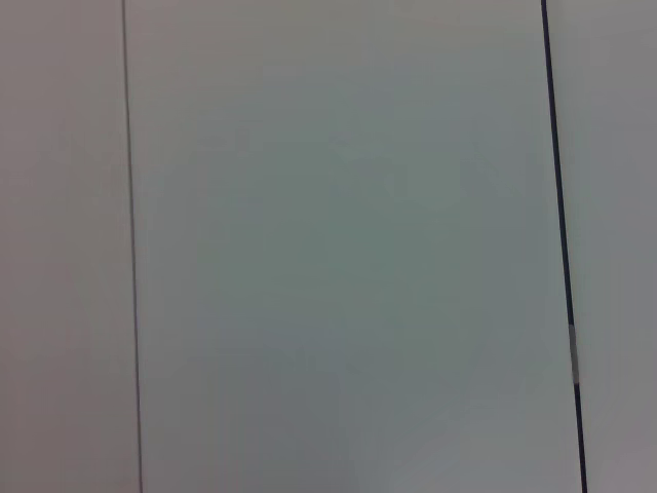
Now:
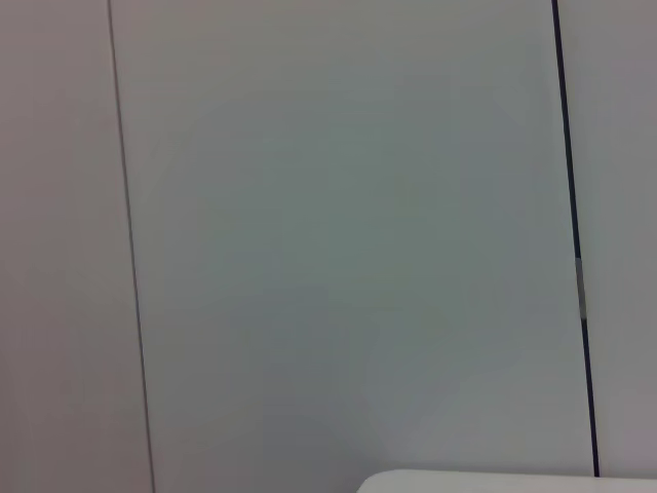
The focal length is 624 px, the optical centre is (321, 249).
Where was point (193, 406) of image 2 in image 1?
[186, 457]
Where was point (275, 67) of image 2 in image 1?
[282, 128]
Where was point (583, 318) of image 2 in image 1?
[576, 383]
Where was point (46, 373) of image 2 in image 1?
[42, 417]
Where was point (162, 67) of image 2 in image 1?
[174, 123]
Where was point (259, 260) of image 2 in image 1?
[258, 312]
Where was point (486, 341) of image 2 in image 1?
[479, 403]
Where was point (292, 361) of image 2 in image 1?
[286, 415]
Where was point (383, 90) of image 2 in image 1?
[384, 154]
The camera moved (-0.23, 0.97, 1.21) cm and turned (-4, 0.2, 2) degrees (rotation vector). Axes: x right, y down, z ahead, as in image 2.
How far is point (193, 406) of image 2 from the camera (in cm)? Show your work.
Match in image 1: (186, 457)
Lens distortion: small
With the camera's turn undone = (186, 457) rotated by (4, -0.2, -2) degrees = (193, 414)
Shift in y = 414 - 406 = 8 px, too small to triangulate
Depth ≈ 57.5 cm
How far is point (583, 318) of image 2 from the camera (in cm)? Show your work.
Match in image 1: (576, 383)
Lens distortion: small
With the camera's turn undone = (576, 383) rotated by (4, -0.2, -2) degrees = (574, 329)
Shift in y = 329 - 318 = 11 px
Pixels from centre = 329 - 249 = 80 px
Depth = (focal length * move down - pixels from centre * move ahead) / shift = (624 * 0.97 - 80 * 1.21) / 11 = (605.28 - 96.8) / 11 = 508.48 / 11 = 46.2 cm
